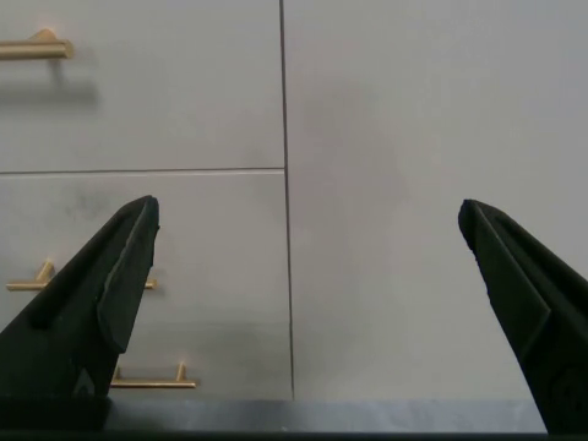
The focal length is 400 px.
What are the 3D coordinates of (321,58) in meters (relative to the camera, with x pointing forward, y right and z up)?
(0.250, 0.017, 0.102)

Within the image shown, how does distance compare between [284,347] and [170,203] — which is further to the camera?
[284,347]

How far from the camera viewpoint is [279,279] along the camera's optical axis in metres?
0.424

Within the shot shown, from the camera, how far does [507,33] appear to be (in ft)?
0.784

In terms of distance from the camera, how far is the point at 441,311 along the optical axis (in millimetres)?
478

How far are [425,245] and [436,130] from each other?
0.437ft

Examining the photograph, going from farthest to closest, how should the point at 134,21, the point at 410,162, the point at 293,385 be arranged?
the point at 293,385, the point at 410,162, the point at 134,21

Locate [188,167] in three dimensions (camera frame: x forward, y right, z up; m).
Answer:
(0.312, -0.084, 0.042)

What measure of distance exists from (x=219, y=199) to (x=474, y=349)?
0.432 metres

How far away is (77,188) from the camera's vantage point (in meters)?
0.327

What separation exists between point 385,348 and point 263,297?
209 millimetres

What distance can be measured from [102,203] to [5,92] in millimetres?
110

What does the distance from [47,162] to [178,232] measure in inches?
4.73

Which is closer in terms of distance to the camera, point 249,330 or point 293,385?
point 249,330

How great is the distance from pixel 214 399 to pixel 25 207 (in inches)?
19.06

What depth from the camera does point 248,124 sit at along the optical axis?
0.933ft

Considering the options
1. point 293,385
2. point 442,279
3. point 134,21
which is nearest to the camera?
point 134,21

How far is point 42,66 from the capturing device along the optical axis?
0.252 m

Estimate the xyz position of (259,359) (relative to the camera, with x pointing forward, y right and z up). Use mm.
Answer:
(563, -50, -197)

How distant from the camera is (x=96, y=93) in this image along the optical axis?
266mm

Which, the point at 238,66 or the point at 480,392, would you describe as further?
the point at 480,392

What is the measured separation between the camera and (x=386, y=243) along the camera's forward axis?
0.384 meters

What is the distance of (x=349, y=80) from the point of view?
0.261 metres
